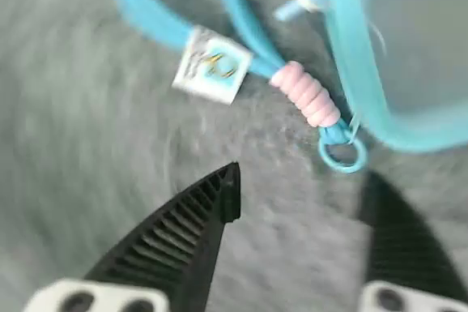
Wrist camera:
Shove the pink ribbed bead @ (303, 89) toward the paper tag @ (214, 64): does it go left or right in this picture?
left

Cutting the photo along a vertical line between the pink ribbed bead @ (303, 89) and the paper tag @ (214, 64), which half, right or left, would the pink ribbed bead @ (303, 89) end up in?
right

